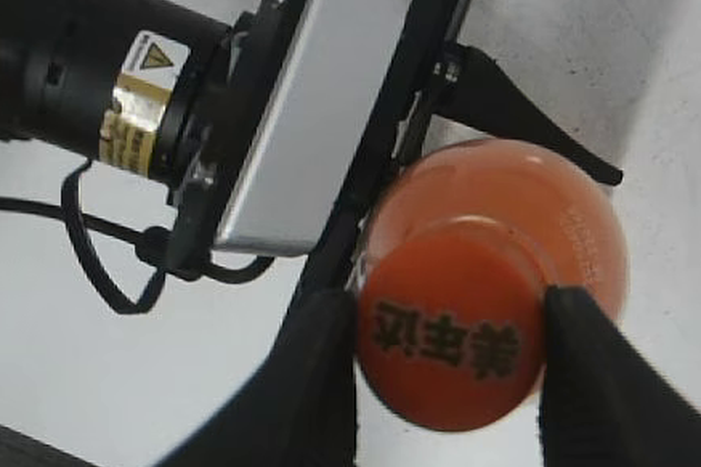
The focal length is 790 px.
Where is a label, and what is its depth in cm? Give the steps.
Location: (156, 60)
Opposite edges: (118, 165), (163, 35)
Size in pixels = sqrt((163 - 118)**2 + (165 - 35)**2) = 138 px
Actual size ~ 4.1 cm
Distance from the camera = focal length * actual size / size in pixels = 790 * 4.1 / 138 = 23.5 cm
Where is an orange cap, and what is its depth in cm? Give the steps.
Location: (451, 304)
Opposite edges: (447, 430), (455, 220)
Size in pixels = sqrt((455 - 447)**2 + (430 - 220)**2) = 210 px
Actual size ~ 3.1 cm
Distance from the camera = focal length * actual size / size in pixels = 790 * 3.1 / 210 = 11.7 cm
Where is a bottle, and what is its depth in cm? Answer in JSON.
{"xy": [486, 223], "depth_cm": 12.6}
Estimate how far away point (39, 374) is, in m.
0.384
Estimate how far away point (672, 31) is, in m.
0.335
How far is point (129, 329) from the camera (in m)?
0.377
